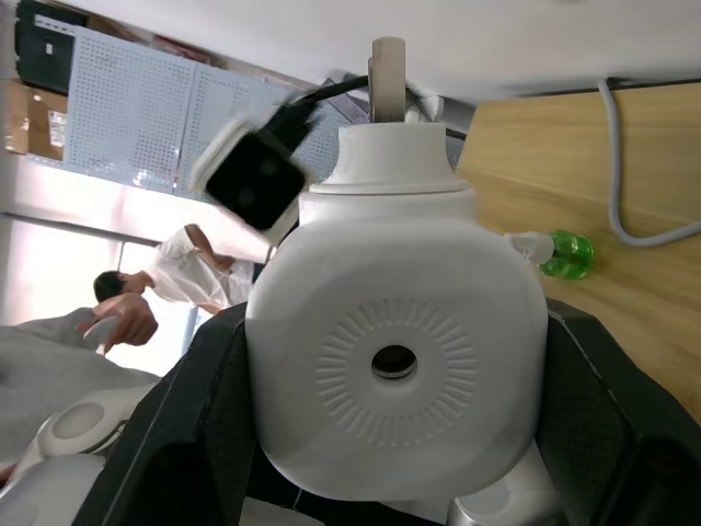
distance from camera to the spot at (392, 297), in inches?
2.9in.
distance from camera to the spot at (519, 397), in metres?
0.079m.
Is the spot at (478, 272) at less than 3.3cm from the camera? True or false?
False.
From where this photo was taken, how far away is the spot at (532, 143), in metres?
0.479m.
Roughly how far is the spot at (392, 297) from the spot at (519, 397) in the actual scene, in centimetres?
3.1cm.
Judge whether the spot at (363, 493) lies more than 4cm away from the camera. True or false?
True.
